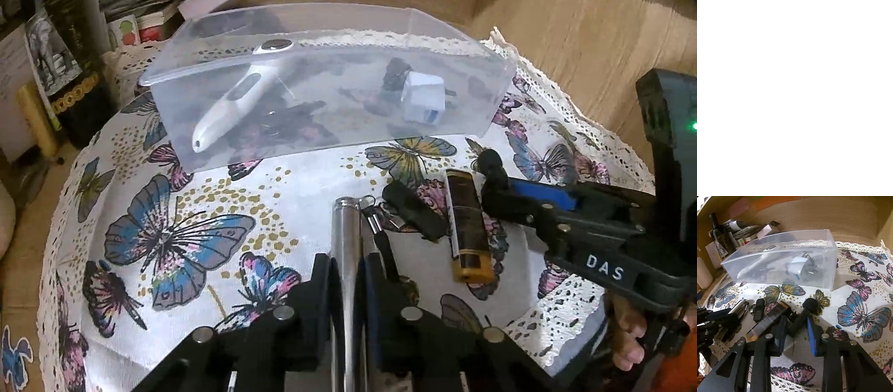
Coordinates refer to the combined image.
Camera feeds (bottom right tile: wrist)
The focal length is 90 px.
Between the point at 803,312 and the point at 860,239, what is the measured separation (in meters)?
0.393

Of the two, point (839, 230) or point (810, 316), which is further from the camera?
point (839, 230)

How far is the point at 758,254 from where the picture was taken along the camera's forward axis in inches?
5.24

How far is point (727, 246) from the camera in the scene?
10.13 inches

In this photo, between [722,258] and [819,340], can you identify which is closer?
[819,340]

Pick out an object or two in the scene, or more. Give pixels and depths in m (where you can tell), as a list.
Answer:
- black clip [758, 309]: 0.143 m
- white charger plug [797, 267]: 0.138 m
- clear plastic bin [830, 277]
- black round-headed stick [804, 316]: 0.113 m
- cream mug [700, 273]
- butterfly tablecloth [866, 313]: 0.107 m

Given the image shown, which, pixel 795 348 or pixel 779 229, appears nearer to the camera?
pixel 795 348

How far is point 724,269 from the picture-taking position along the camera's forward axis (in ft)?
1.168

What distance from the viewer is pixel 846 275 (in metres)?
0.169

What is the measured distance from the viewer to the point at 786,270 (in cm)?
14.9

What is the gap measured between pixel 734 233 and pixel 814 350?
45.6 cm

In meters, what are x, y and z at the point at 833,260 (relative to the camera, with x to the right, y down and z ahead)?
(0.050, -0.045, 0.110)

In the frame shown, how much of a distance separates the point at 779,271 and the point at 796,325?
95 millimetres

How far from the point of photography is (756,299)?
0.546 feet

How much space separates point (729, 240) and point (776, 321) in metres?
0.381

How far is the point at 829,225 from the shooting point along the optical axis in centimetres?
27.5

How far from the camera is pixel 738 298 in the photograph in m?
0.180

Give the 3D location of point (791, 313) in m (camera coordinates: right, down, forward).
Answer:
(-0.005, 0.027, 0.125)
